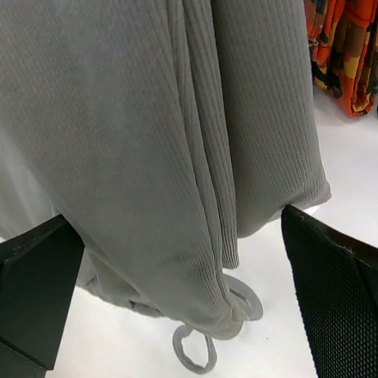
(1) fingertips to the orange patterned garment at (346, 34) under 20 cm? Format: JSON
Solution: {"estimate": false}
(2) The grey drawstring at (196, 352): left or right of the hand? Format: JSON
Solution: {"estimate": "right"}
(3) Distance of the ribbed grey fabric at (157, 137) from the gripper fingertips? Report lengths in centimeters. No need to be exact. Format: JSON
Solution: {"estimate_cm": 6}
